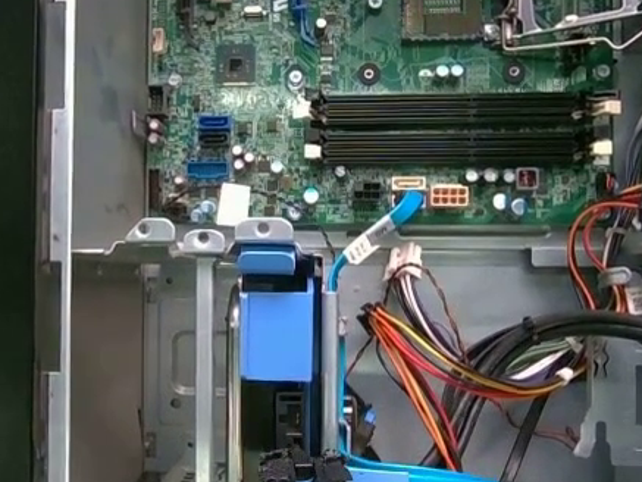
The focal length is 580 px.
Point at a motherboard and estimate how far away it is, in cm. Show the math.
Location: (338, 72)
Endpoints: (150, 66), (613, 66)
Size in pixels = 613 - 150 = 463 px
Actual size ≈ 24.7 cm
Depth = focal length · actual size / size in pixels = 580 · 24.7 / 463 = 30.9 cm
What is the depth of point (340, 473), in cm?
14.9
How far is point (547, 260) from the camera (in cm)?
30.7
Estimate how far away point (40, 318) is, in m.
0.167
